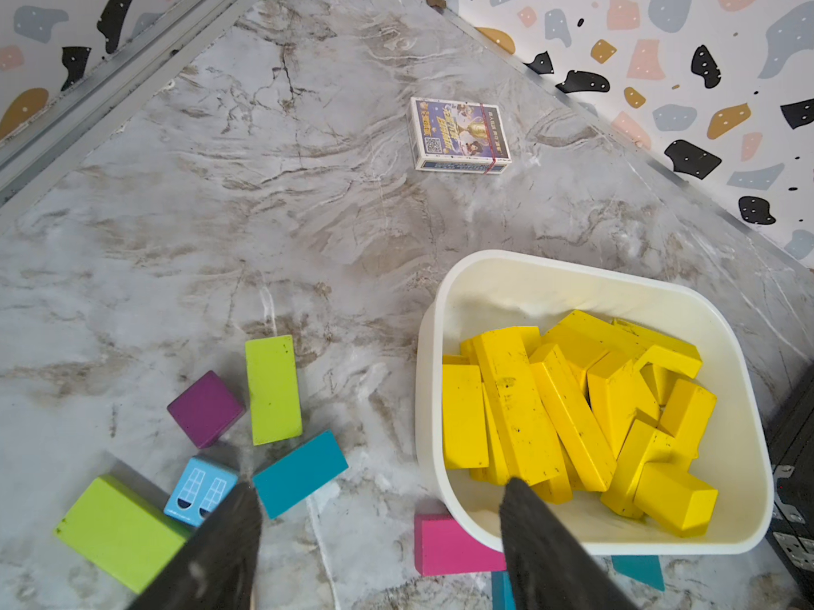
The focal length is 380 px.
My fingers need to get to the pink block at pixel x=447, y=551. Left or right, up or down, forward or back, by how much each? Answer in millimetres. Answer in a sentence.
Using the gripper's own axes, the move from the fingertips to the pink block at pixel x=447, y=551 is 40 millimeters to the right, 156 millimeters down and 78 millimeters forward.
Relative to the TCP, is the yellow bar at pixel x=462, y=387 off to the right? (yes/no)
Yes.
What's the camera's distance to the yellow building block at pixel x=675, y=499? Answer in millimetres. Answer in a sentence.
In this image, the depth of the yellow building block at pixel x=675, y=499 is roughly 234 millimeters.
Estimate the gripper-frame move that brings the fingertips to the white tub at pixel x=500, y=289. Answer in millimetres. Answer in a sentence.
You'd move 88 millimeters to the right, 47 millimeters down and 191 millimeters forward.
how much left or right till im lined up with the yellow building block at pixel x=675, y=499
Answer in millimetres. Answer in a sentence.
Measured sideways from the fingers, the position of the yellow building block at pixel x=675, y=499 is 179 millimeters to the right.
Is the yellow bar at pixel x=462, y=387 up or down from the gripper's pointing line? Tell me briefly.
Move the gripper down.
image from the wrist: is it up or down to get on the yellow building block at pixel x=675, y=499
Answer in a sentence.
As shown by the wrist cam, the gripper reaches the yellow building block at pixel x=675, y=499 in aim by moving down.
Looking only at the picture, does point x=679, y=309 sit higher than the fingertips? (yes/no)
Yes.
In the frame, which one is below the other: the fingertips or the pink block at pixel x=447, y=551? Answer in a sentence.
The pink block at pixel x=447, y=551 appears below the fingertips in the frame.
